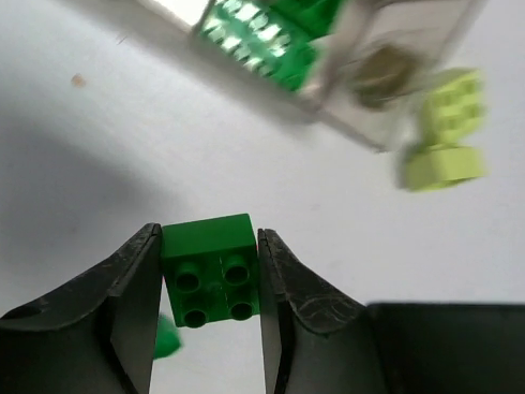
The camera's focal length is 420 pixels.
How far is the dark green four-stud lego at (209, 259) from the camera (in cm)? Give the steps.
Real span ≈ 3.4 cm
Edge pixels: (203, 220), (219, 320)
Apparent span = √((219 - 203)² + (320 - 220)²) = 101 px
Depth = focal length · real span / apparent span = 420 · 3.4 / 101 = 14.1 cm
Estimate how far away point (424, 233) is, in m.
0.31
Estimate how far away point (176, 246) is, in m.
0.13
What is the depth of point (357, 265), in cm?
29.7
